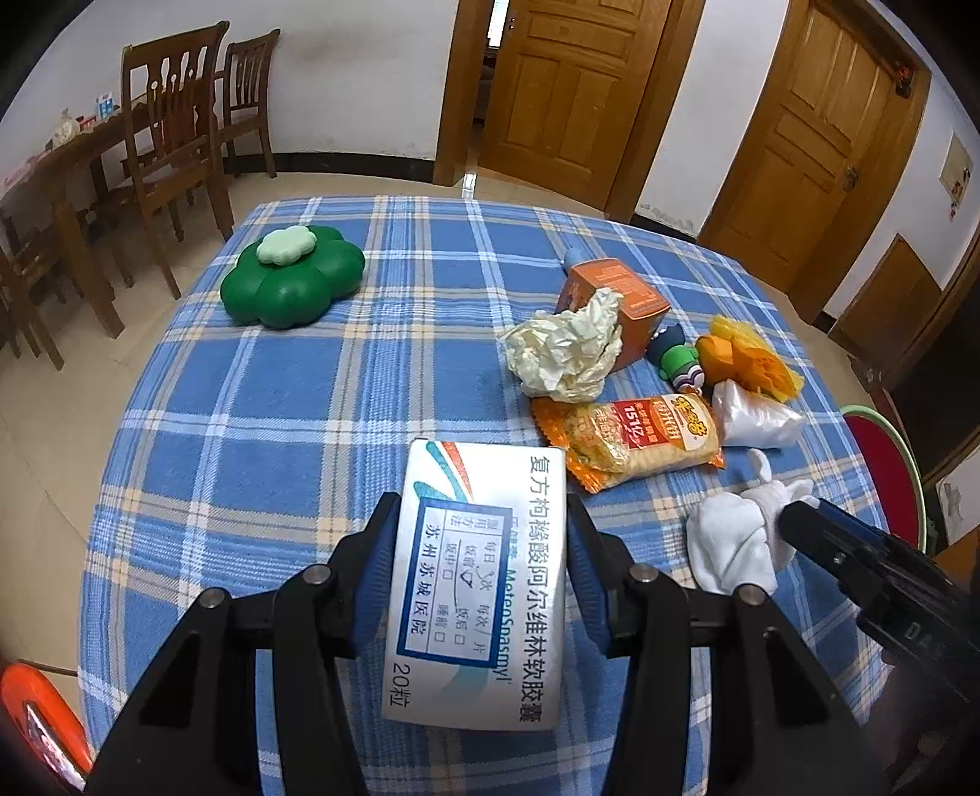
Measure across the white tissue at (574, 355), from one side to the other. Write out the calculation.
Actual span ≈ 4.1 cm
Edge pixels: (558, 313), (591, 400)
Span in pixels = √((591 - 558)² + (400 - 313)²) = 93 px
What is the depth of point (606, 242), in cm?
32.2
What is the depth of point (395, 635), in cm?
8.5
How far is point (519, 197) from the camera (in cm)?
169.0
